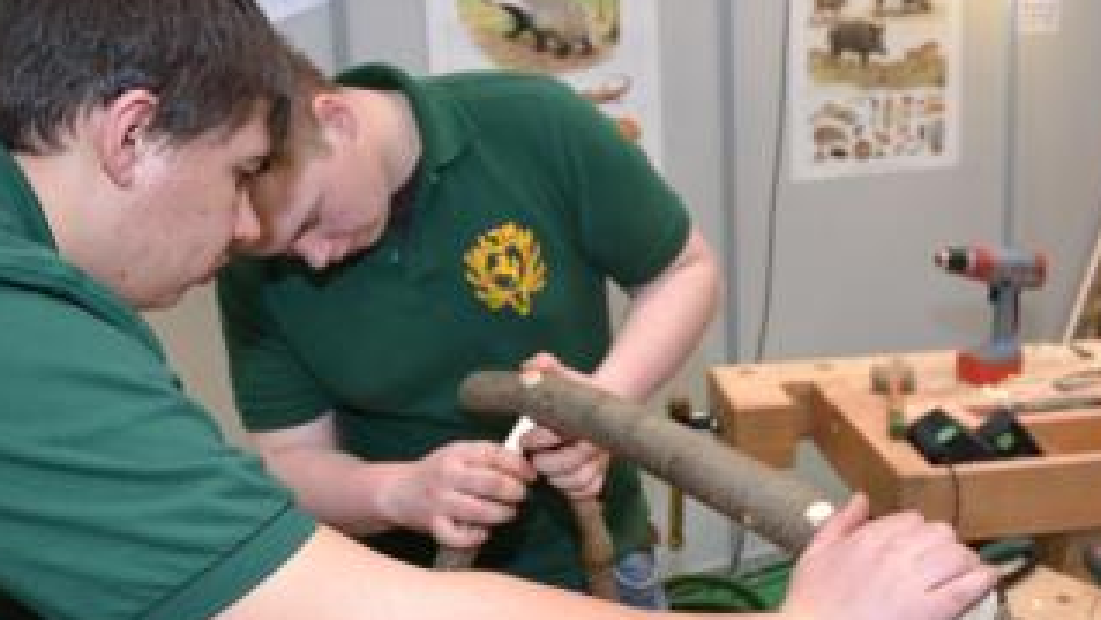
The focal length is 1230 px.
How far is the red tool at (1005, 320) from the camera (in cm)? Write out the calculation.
Edges: (986, 246), (986, 385)
Physical size across the view: about 26.2 cm
Size in pixels = 385 - 246 = 139 px
Depth = focal length * physical size / size in pixels = 1230 * 26.2 / 139 = 231.8 cm
